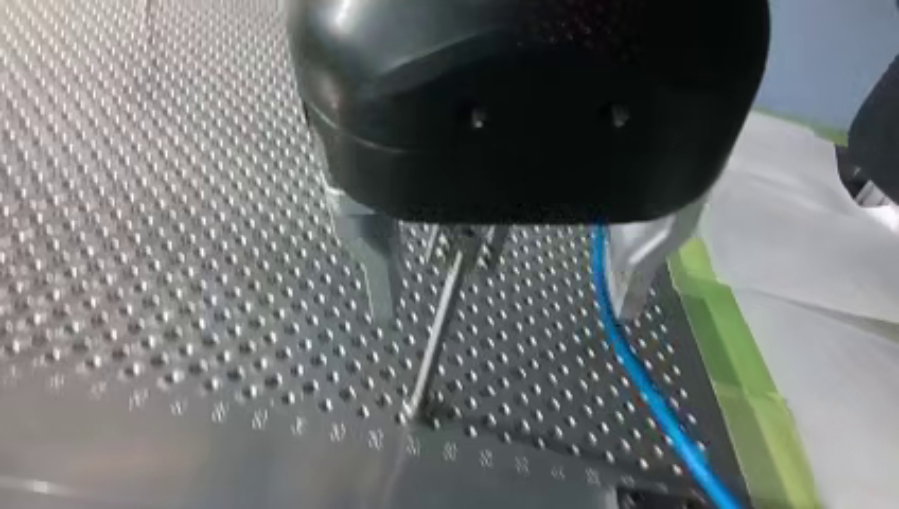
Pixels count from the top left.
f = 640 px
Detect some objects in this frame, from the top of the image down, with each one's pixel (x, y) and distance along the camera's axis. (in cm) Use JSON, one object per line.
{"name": "green tape", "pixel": [836, 136], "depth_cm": 90.6}
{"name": "white paper sheet", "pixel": [813, 276], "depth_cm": 58.5}
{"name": "silver metal rod", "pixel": [450, 291], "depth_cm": 30.4}
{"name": "green tape", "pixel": [772, 461], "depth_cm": 39.0}

